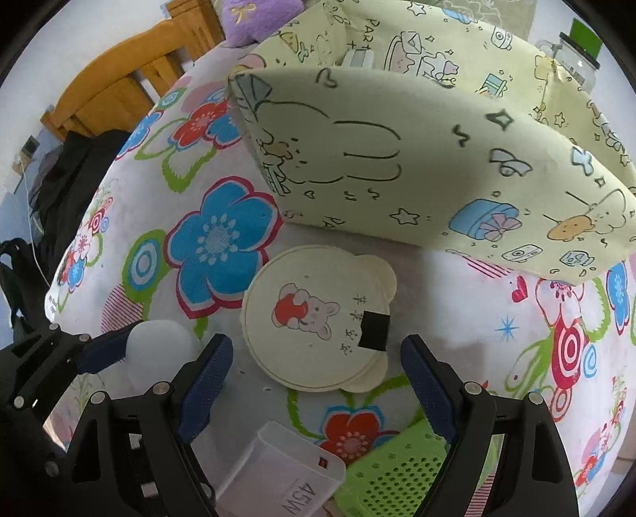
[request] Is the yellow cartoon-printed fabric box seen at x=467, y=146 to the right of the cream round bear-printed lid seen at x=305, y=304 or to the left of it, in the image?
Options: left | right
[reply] right
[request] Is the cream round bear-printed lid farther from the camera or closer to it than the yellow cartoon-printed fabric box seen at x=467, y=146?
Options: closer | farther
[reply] farther
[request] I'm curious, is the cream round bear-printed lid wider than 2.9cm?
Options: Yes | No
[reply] Yes
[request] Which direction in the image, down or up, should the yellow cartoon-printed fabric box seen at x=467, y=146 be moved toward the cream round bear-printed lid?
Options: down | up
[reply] down
